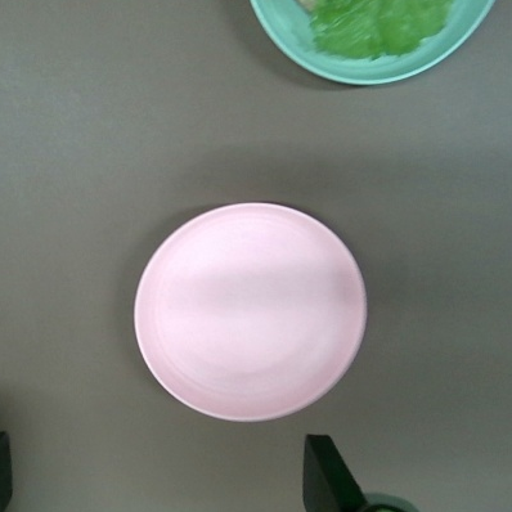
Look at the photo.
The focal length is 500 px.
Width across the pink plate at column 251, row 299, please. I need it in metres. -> It measures about 0.202 metres.
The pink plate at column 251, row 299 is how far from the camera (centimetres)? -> Somewhere near 44.9 centimetres.
